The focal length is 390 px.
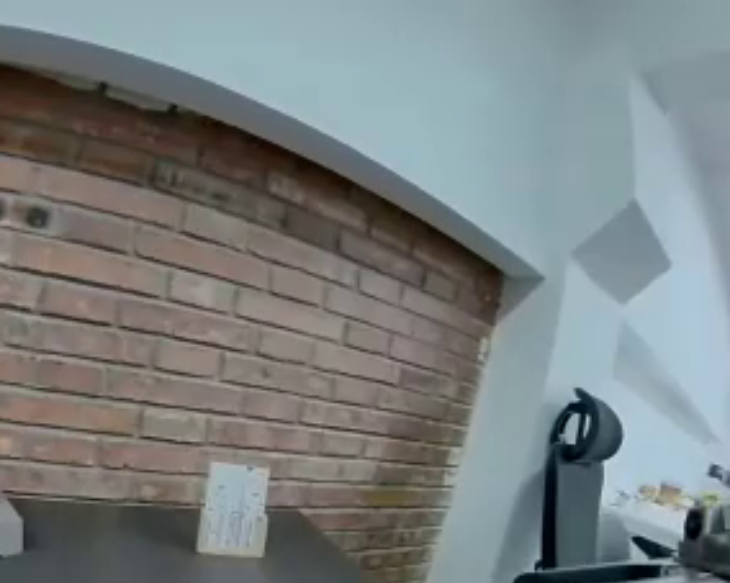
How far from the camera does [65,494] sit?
0.445 meters

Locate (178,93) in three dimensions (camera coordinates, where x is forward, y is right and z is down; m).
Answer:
(0.561, -0.265, -0.316)

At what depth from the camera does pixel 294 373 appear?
0.722 m

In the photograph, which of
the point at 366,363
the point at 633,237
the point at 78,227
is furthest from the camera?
the point at 633,237

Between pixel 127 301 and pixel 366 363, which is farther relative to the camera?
pixel 366 363

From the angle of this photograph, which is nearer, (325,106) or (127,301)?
(127,301)

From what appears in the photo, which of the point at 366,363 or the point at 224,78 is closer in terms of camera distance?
the point at 224,78

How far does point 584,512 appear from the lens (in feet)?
2.747

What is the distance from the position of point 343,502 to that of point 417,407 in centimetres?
29.3

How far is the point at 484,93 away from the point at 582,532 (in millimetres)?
1067

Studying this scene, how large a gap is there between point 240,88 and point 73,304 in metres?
0.405

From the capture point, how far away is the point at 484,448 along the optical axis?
0.974 meters

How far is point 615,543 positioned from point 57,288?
1941 mm

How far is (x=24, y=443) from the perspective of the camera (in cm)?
42.6

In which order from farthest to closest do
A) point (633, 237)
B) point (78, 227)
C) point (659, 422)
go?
point (659, 422) → point (633, 237) → point (78, 227)

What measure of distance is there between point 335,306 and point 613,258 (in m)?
0.785

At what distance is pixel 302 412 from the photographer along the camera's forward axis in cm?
72.5

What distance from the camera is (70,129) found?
52.9 centimetres

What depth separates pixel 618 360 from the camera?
5.793ft

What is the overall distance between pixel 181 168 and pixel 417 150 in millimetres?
419

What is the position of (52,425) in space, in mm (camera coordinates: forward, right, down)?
(457, -479, 174)

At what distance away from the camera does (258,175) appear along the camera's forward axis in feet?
2.340

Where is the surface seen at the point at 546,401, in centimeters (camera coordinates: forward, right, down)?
(91.8, 45.7, 25.0)
